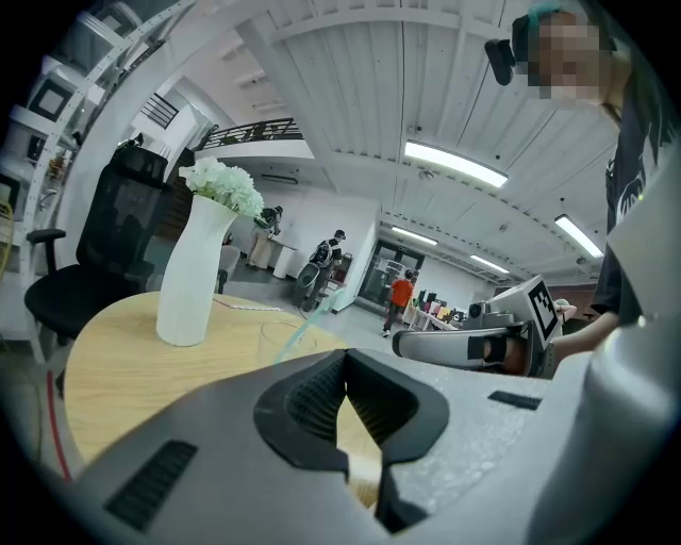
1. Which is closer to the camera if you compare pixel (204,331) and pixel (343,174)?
pixel (204,331)
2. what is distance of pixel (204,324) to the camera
approx. 224 mm
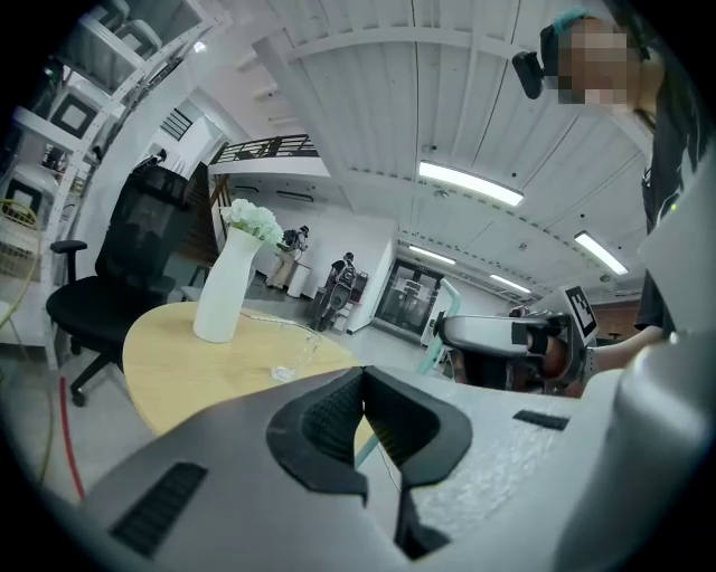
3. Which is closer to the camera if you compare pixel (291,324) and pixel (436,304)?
pixel (291,324)
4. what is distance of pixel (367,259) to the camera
approx. 3713 mm
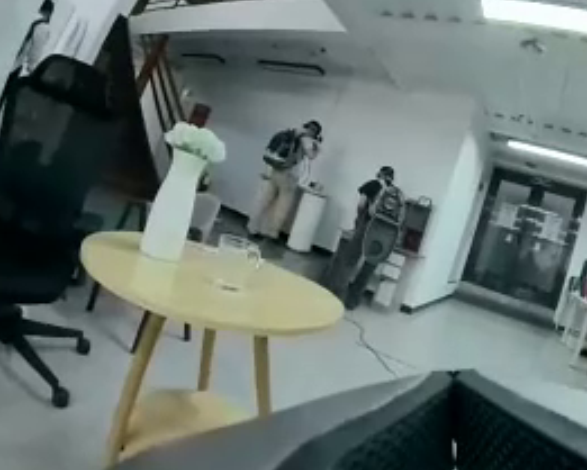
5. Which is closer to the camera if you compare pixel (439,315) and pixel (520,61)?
pixel (520,61)
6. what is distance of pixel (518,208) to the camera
approx. 4682 mm
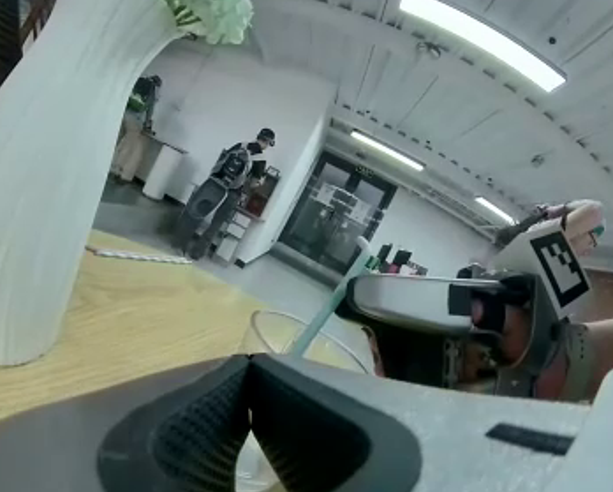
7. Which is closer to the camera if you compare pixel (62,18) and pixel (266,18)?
pixel (62,18)
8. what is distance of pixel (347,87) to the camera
approx. 3419 mm
